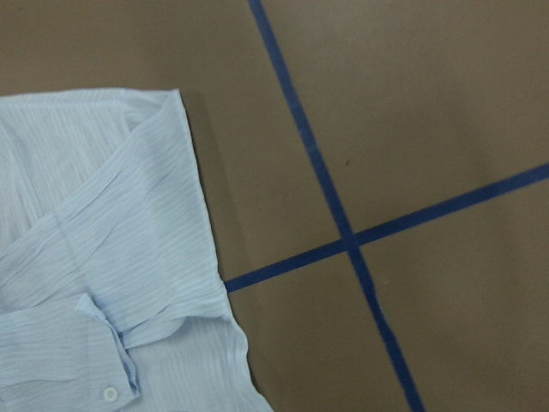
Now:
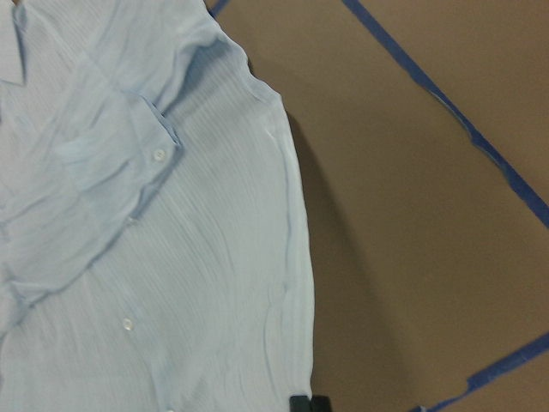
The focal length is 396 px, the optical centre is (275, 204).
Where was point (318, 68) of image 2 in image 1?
[317, 357]
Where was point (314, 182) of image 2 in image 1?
out of view
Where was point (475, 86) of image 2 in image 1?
out of view
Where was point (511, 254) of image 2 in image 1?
out of view
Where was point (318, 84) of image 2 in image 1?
[311, 376]
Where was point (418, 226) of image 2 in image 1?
out of view
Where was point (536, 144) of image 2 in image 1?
out of view
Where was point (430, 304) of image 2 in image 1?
out of view
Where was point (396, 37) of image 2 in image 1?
[417, 374]
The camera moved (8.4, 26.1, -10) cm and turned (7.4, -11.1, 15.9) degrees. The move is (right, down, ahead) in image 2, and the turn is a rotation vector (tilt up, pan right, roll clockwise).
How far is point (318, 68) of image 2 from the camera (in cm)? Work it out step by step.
Match in image 1: (317, 357)
Lens distortion: small
Corrected for the turn = (317, 357) rotated by (-7.4, 11.1, -15.9) degrees = (455, 398)
Disparity in y = 398 − 68 = 330 px
Pixels from centre = 398 − 204 = 194 px
Depth = (focal length × move down − pixels from centre × move ahead) ÷ disparity = (396 × 26.1 − 194 × (-10)) ÷ 330 = (10335.6 − (-1940)) ÷ 330 = 12275.6 ÷ 330 = 37.2 cm
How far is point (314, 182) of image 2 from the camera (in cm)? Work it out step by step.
Match in image 1: out of view, so can't triangulate
Depth by eye ≈ 36.8 cm
